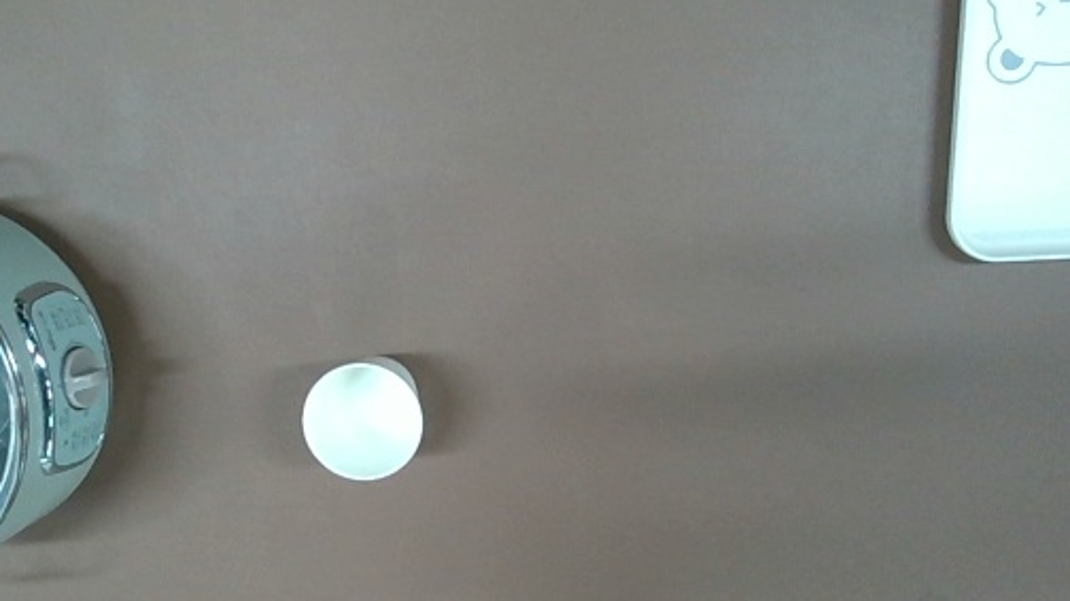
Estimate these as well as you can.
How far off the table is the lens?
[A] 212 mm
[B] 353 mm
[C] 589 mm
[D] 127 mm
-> [C]
